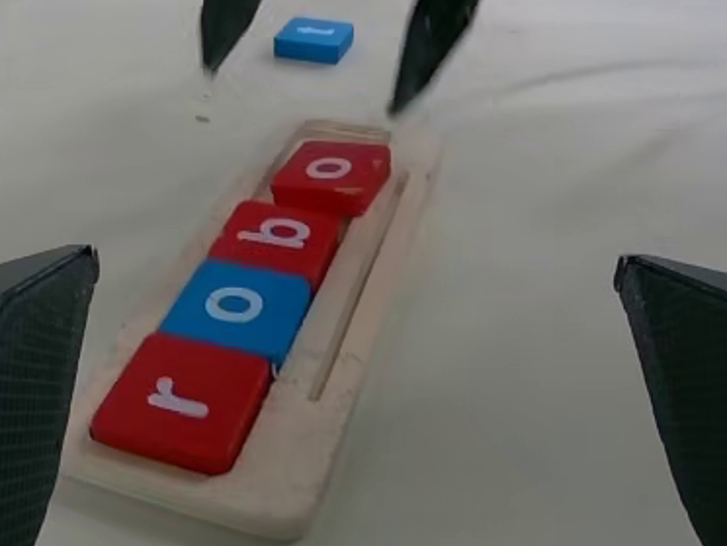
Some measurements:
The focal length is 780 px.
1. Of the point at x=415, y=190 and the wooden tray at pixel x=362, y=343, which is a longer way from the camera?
the point at x=415, y=190
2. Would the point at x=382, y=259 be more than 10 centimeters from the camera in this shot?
yep
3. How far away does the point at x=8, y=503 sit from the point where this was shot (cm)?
approx. 7.3 centimeters
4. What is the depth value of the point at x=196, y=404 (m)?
approx. 0.177 meters
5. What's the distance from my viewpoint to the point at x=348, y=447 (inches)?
approx. 7.4 inches
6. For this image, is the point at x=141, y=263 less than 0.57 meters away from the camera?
yep
